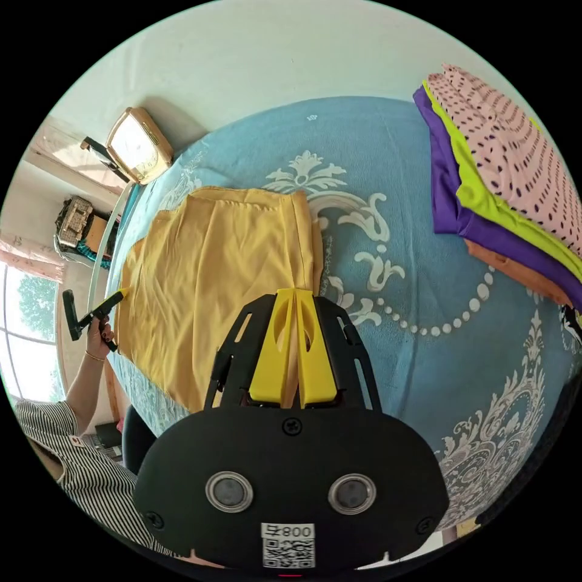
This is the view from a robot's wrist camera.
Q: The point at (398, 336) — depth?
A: 14.6 cm.
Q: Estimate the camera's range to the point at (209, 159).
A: 32.6 cm.
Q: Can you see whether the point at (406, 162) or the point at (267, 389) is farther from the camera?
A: The point at (406, 162).
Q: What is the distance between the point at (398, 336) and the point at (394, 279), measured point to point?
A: 5.8 cm.
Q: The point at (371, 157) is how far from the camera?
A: 18.1 cm.
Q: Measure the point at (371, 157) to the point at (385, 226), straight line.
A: 12.3 cm.
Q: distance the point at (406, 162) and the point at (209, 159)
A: 44.6 cm.
